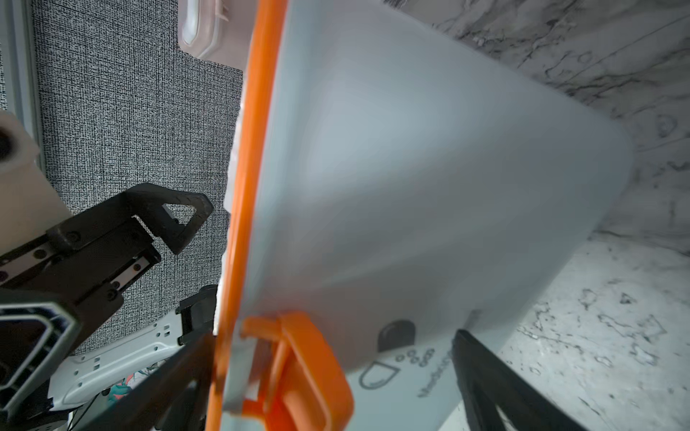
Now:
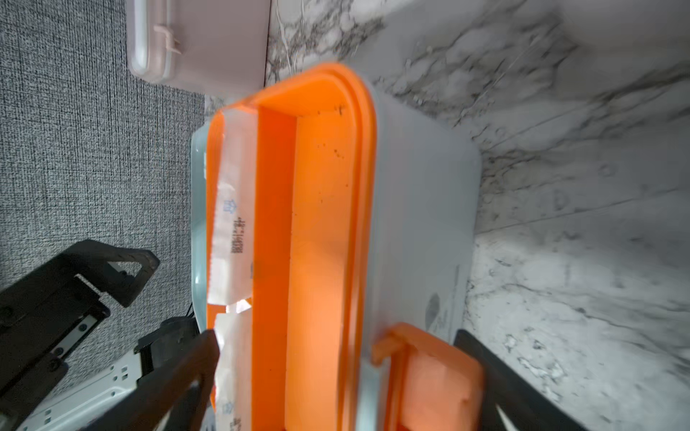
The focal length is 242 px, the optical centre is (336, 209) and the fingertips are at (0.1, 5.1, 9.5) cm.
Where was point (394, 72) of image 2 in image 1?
[451, 16]
